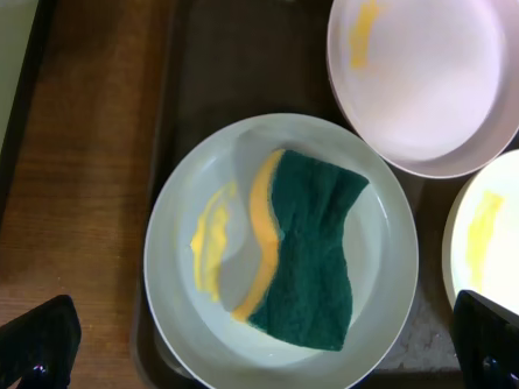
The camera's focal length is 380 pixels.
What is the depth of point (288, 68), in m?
0.284
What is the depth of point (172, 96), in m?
0.256
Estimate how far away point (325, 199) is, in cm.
23.6
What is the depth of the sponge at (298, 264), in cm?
22.5
